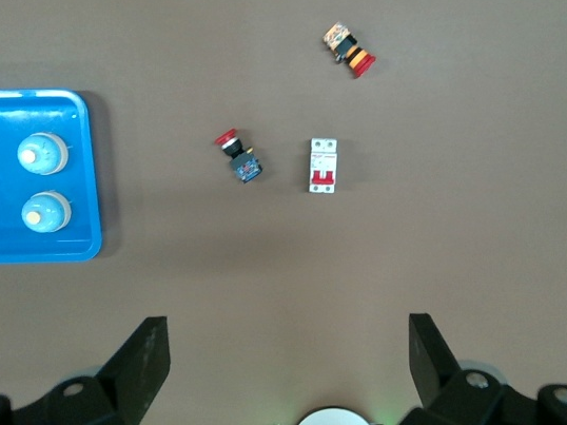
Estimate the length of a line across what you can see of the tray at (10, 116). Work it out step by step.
True span ~ 26.5 cm
Edge pixels: (38, 90), (38, 262)
Span in pixels = 262 - 90 = 172 px
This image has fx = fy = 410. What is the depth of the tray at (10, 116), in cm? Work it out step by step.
Depth = focal length * true span / span in pixels = 410 * 26.5 / 172 = 63.2 cm
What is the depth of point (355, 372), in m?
0.69
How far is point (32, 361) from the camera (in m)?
0.69
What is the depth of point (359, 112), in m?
0.62
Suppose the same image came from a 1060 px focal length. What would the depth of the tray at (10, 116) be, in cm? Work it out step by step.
Depth = focal length * true span / span in pixels = 1060 * 26.5 / 172 = 163.3 cm
